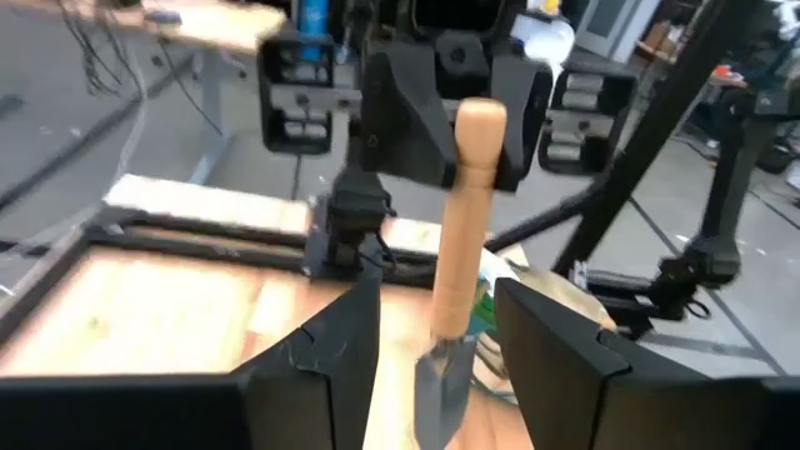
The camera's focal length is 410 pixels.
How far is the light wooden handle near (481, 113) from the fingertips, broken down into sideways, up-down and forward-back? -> Right by 0.6 inches / up by 1.8 inches / forward by 1.5 inches
